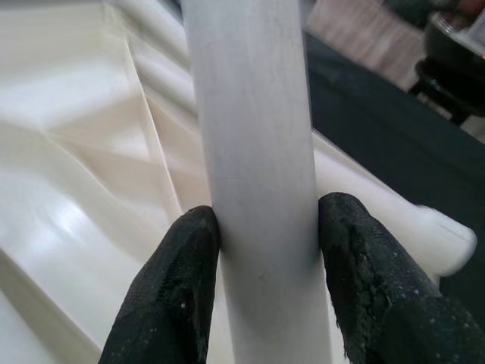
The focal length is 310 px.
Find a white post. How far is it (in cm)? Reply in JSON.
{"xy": [245, 43], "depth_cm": 7.9}
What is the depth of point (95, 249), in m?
0.18
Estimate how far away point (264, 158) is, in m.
0.08
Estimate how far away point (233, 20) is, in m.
0.08
